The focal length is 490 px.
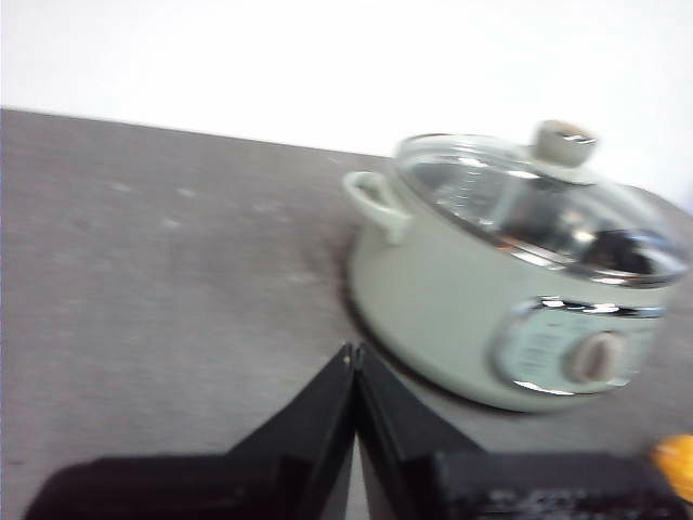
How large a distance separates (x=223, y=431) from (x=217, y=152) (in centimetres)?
45.1

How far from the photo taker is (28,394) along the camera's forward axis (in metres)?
0.29

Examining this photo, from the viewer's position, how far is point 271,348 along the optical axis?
378 millimetres

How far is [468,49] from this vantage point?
766 millimetres

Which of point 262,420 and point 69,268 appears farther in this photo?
point 69,268

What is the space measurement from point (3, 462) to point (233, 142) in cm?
53.1

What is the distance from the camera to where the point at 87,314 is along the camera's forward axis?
359 millimetres

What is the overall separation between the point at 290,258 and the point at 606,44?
69.7 centimetres

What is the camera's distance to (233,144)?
703mm

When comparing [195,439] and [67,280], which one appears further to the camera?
[67,280]

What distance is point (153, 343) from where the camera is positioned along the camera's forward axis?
352 mm

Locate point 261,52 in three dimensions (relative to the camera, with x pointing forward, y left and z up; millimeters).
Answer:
(678, 128, 286)

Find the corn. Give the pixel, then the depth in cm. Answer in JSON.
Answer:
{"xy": [676, 465], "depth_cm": 34.9}

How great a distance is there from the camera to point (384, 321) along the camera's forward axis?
14.99 inches

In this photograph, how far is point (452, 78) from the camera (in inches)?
30.92

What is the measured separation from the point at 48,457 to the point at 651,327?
14.79 inches

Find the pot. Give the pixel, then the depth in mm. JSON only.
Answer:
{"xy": [465, 314], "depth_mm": 333}

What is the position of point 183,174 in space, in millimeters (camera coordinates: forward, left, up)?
(584, 202, 101)

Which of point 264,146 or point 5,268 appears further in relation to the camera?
point 264,146
